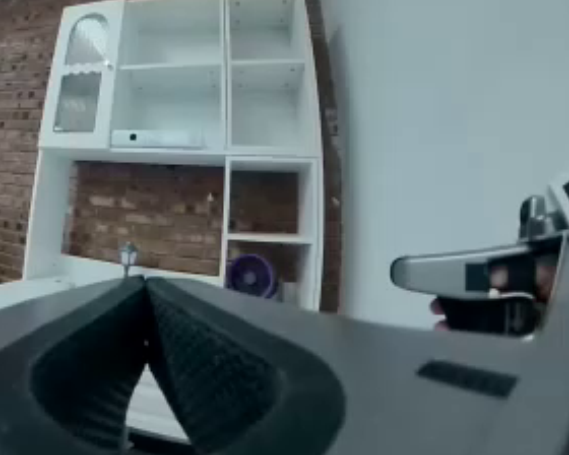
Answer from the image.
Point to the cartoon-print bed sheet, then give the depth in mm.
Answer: This photo doesn't show any cartoon-print bed sheet.
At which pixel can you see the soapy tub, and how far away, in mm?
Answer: I can't tell, because I don't see any soapy tub.
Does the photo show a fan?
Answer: yes
